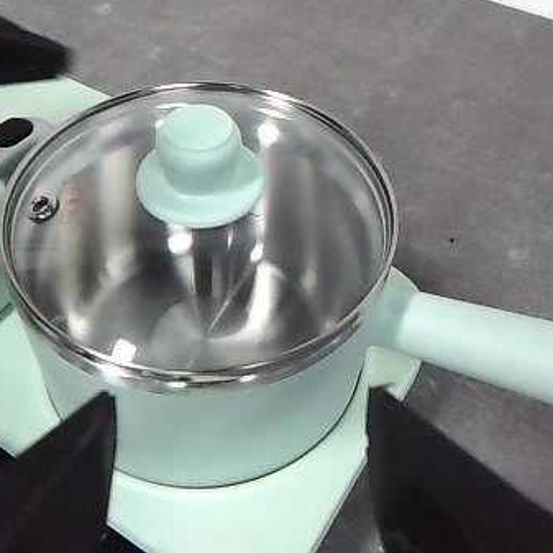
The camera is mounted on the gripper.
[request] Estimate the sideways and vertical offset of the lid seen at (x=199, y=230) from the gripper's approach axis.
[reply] 0.6 inches left, then 1.2 inches down
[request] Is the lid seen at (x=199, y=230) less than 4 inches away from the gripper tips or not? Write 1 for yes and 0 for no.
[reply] 0
